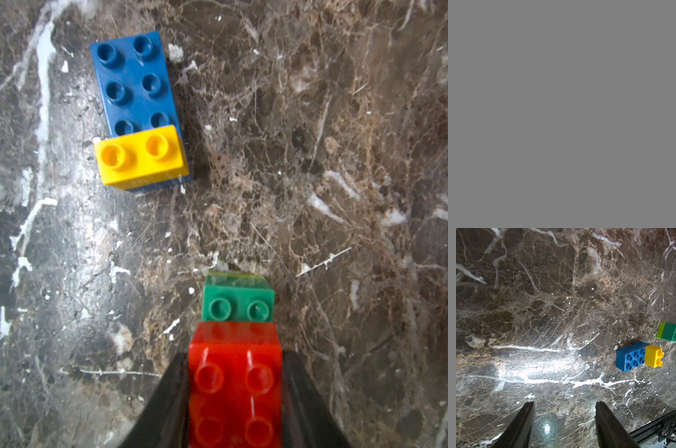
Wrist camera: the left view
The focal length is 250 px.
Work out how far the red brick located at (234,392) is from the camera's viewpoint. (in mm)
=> 83 mm.
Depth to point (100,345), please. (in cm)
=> About 13.8 cm.
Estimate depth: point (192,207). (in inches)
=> Roughly 5.4 in from the viewpoint.
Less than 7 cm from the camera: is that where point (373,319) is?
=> Nope
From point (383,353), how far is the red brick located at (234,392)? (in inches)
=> Best guess: 4.2 in.
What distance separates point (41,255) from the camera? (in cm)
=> I'd say 13.7 cm.
